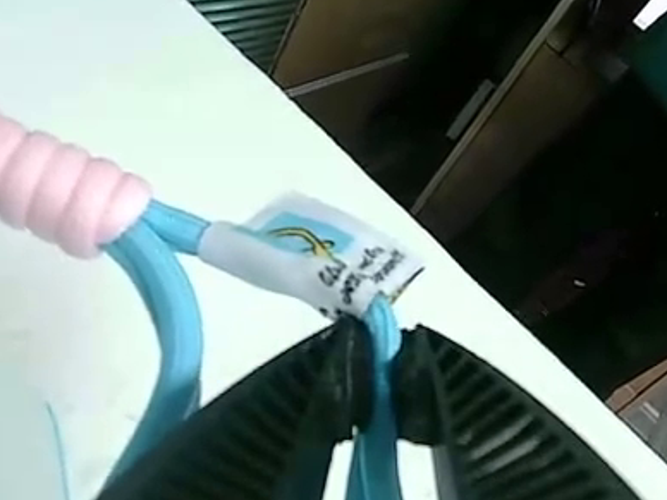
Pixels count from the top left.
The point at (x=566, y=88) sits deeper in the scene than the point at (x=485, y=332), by 31.4 inches.
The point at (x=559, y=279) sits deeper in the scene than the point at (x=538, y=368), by 25.9 inches.
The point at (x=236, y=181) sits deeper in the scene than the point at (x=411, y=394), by 12.5 inches.
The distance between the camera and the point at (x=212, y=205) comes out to 16.7 inches.
